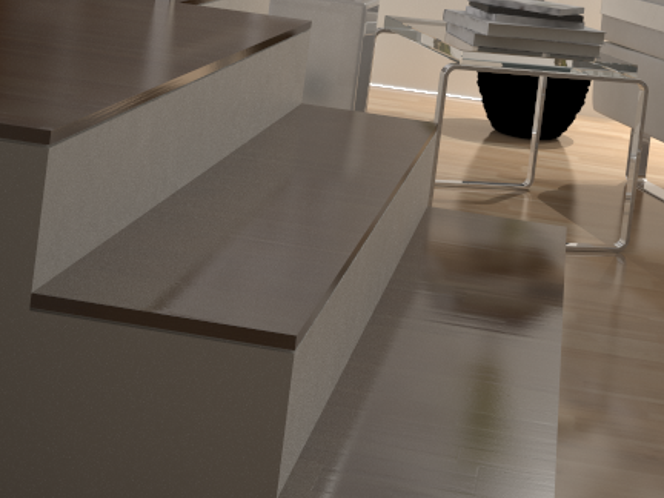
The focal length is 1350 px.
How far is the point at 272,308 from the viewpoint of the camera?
134 centimetres

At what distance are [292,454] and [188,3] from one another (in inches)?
52.6

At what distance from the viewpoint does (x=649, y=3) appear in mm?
3221

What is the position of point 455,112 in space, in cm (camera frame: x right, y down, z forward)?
(40, -43, 440)

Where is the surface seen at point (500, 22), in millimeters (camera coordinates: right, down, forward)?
(349, -462, 2789)

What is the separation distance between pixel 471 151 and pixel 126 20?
1829mm

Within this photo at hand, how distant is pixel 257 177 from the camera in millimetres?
1858

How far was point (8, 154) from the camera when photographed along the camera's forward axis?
129 centimetres

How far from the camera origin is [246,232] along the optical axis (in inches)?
62.5

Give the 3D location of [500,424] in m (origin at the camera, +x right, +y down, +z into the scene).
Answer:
(0.18, 0.18, 1.54)

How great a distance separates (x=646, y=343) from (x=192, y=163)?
940 mm

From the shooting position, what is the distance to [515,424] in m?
1.54

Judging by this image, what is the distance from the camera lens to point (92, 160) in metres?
1.40

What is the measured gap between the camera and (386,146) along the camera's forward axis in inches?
85.1

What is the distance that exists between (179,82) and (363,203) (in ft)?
0.97

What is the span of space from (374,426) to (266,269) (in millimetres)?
200

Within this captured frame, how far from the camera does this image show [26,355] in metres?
1.33

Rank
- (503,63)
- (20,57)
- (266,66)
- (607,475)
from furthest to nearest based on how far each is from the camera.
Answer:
1. (503,63)
2. (266,66)
3. (607,475)
4. (20,57)

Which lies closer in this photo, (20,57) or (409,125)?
(20,57)

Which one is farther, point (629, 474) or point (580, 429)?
point (580, 429)

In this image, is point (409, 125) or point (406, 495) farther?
point (409, 125)

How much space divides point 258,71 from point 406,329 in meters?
0.50

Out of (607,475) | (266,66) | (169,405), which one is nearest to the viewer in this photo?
(169,405)
